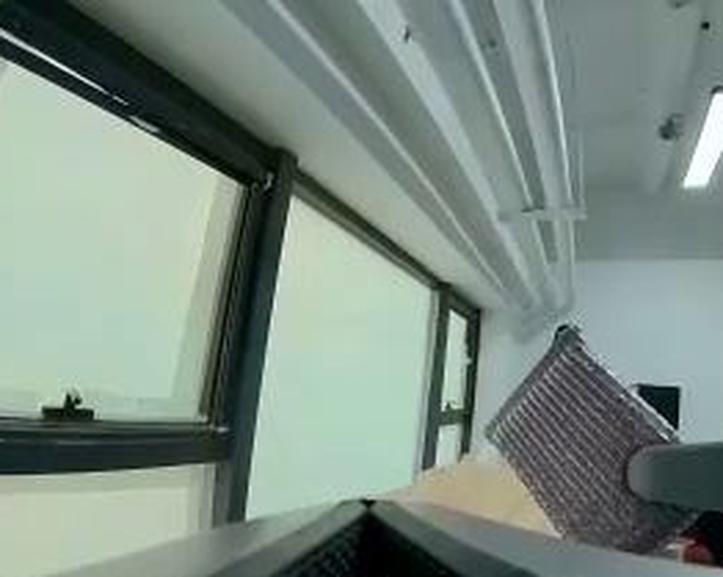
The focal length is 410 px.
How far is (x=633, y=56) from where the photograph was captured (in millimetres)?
2295

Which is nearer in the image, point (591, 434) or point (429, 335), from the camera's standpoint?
point (591, 434)

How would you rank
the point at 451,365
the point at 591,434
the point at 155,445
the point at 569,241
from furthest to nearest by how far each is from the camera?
the point at 451,365, the point at 569,241, the point at 155,445, the point at 591,434

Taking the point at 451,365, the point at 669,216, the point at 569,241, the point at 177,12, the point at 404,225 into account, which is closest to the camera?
the point at 177,12

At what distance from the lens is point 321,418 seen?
1.628 meters

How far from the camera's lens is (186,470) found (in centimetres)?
104.0

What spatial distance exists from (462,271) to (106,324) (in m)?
1.977

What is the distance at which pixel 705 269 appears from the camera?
3.374 metres

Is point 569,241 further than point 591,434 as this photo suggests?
Yes

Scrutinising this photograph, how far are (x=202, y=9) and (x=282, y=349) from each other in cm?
104.3

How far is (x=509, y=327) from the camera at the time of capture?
3.645 meters

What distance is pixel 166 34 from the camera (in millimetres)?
794

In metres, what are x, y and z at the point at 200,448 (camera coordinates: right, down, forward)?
(-0.427, 0.423, 1.022)

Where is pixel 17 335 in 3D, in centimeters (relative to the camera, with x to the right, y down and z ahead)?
(-69.6, 9.2, 70.5)

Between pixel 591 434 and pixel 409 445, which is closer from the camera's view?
pixel 591 434

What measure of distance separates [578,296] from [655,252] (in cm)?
91.2

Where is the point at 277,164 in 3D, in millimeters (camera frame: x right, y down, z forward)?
(-260, -386, 1253)

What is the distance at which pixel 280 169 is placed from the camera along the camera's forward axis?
4.106ft

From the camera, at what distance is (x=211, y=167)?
108.8 centimetres

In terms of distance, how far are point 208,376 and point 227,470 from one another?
270mm

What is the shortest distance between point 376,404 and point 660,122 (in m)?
3.184

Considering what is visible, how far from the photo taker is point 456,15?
93.6cm

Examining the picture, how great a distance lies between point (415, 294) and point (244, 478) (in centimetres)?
161.0
